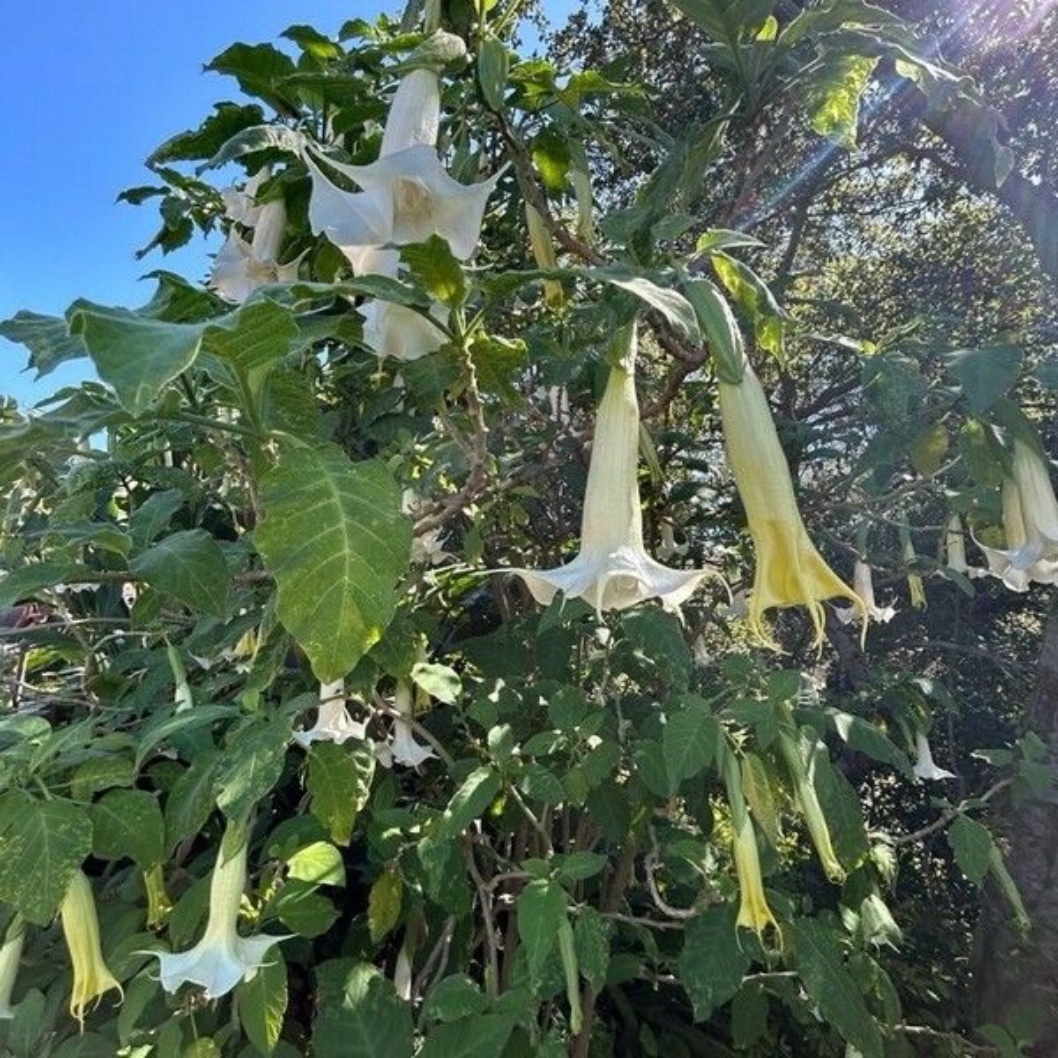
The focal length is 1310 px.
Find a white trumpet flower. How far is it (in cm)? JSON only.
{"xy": [614, 521], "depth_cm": 111.2}
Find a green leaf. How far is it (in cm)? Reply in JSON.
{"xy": [332, 552], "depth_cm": 96.3}
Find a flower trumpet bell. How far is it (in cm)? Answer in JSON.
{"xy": [773, 514], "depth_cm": 104.3}
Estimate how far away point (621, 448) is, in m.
1.13
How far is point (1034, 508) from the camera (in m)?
1.31
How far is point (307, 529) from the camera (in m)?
0.97
